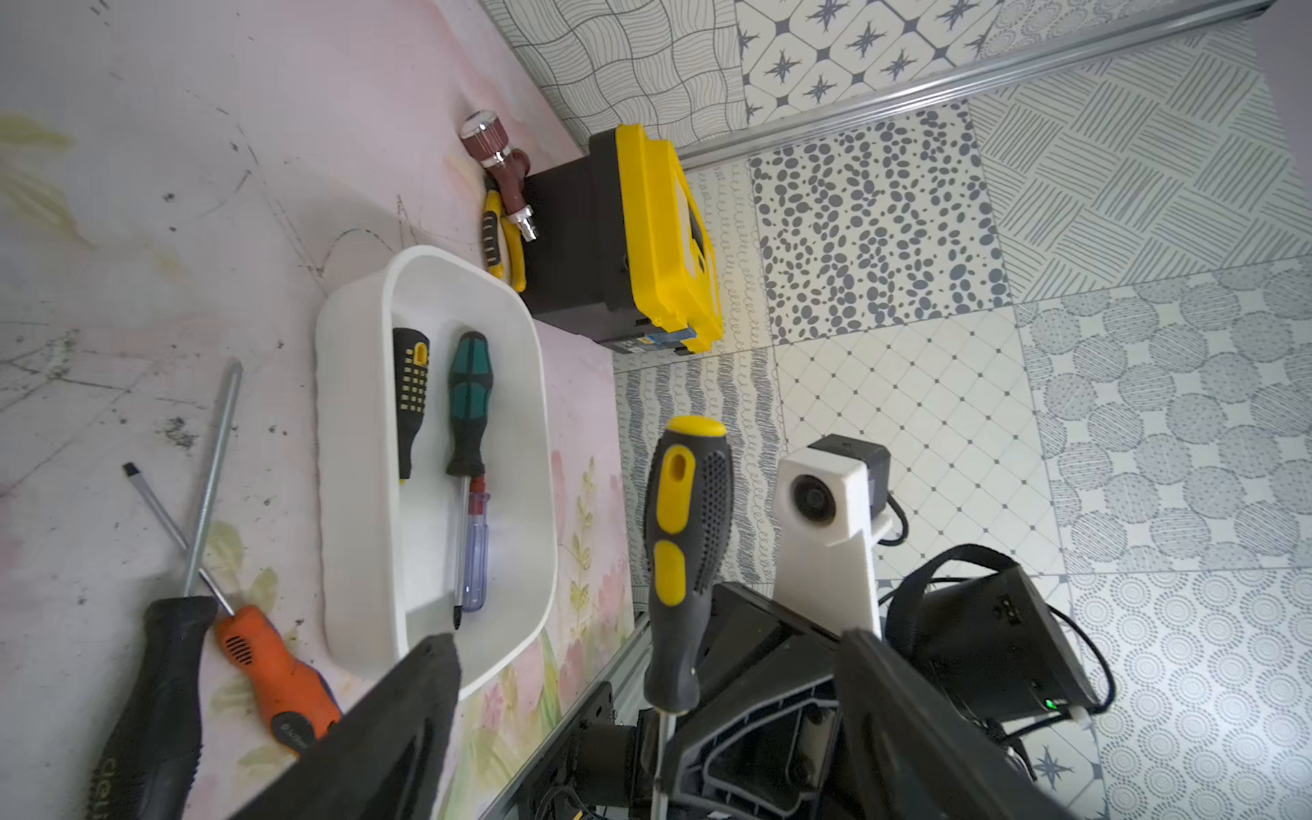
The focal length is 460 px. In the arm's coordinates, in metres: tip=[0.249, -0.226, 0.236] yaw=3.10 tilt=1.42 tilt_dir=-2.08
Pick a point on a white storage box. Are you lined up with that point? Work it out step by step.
White storage box: pixel (389, 522)
Going straight down, the gripper lands at: (26, 694)
Offset right in the picture: about 0.061 m
Offset up in the picture: about 0.071 m
Picture right, in the arm's axes = (cos(yaw), sin(yaw)) = (cos(3.10), sin(3.10)) = (-0.999, 0.042)
Picture up, in the arm's axes = (-sin(yaw), cos(yaw)) = (-0.042, -0.999)
Move = offset right * picture right + offset up * picture up = 0.061 * (-0.999, 0.042) + 0.071 * (-0.042, -0.999) = (-0.064, -0.068) m
New position = tip + move = (0.249, -0.226) + (-0.064, -0.068) = (0.185, -0.294) m
Length of the move = sqrt((-0.064)^2 + (-0.068)^2) = 0.093 m
Lined up (within 0.02 m)? 0.093 >= 0.02, so no
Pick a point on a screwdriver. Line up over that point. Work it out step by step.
Screwdriver: pixel (471, 363)
Going straight down, the gripper lands at: (26, 694)
Offset right in the picture: about 0.117 m
Offset up in the picture: about 0.217 m
Picture right, in the arm's axes = (cos(yaw), sin(yaw)) = (cos(3.10), sin(3.10)) = (-0.999, 0.042)
Picture up, in the arm's axes = (-sin(yaw), cos(yaw)) = (-0.042, -0.999)
Move = offset right * picture right + offset up * picture up = 0.117 * (-0.999, 0.042) + 0.217 * (-0.042, -0.999) = (-0.126, -0.212) m
New position = tip + move = (0.249, -0.226) + (-0.126, -0.212) = (0.123, -0.438) m
Length of the move = sqrt((-0.126)^2 + (-0.212)^2) = 0.247 m
Lined up already (within 0.02 m)? 0.247 >= 0.02, so no
